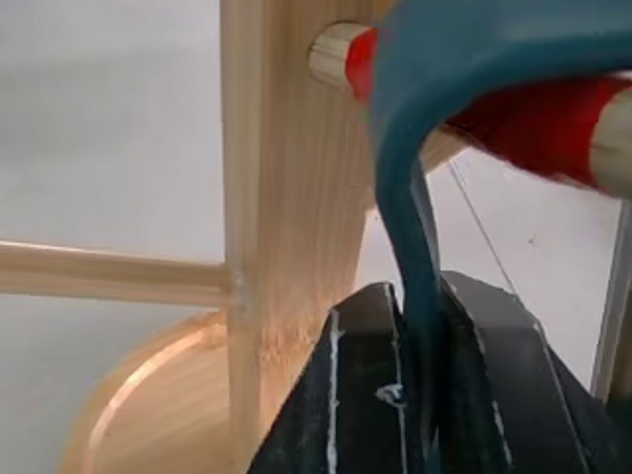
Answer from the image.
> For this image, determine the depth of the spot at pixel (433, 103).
Roughly 7 cm
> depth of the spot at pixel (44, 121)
Roughly 34 cm
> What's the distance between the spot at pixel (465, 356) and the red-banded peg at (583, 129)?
Roughly 3 cm
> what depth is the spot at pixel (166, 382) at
Roughly 25 cm
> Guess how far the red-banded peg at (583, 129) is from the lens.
Roughly 6 cm
